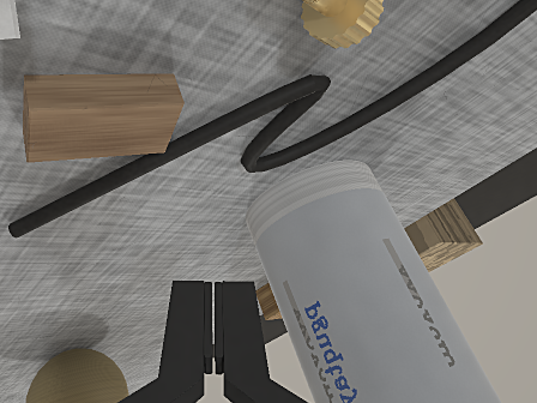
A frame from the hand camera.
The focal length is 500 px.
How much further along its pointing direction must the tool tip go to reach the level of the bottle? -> Looks like 1.4 centimeters.
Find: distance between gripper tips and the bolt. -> It measures 8.4 centimeters.
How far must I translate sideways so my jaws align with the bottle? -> Probably 6.1 centimeters to the right.
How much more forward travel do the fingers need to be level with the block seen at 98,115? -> Looks like 2.2 centimeters.
